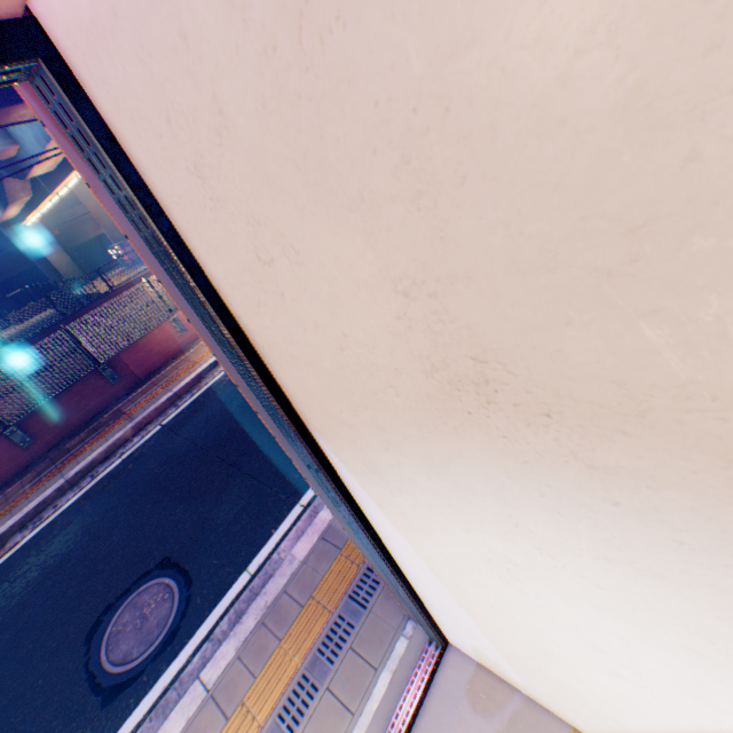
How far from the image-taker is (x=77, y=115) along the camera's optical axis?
97 cm

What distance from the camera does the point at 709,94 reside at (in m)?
0.37

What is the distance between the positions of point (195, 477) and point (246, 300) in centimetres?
642

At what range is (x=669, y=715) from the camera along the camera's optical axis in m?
1.45

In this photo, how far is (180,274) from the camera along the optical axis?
4.09 ft

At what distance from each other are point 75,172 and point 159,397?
1638cm

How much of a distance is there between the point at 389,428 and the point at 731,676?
1.16 metres

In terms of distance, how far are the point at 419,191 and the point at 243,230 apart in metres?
0.56

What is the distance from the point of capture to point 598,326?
587 mm

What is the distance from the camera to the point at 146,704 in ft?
12.7

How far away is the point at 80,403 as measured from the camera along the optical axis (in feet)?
31.1

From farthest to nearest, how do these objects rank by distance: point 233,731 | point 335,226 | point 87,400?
1. point 87,400
2. point 233,731
3. point 335,226

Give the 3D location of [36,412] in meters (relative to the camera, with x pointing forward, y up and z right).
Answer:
(8.86, -1.12, -7.99)

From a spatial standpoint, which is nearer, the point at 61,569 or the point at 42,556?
the point at 61,569

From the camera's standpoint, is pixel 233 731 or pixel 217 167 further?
pixel 233 731

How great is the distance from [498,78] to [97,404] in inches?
470

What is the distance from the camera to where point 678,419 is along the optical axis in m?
0.61

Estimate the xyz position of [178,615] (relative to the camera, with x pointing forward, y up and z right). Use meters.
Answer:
(4.56, -3.10, -2.35)

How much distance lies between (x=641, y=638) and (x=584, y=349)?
3.83 feet

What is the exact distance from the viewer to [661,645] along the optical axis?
1.13 metres

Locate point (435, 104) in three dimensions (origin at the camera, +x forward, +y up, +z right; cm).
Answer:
(51, 37, 10)

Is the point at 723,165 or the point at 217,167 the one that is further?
the point at 217,167

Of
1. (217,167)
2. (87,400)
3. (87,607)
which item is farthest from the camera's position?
(87,400)
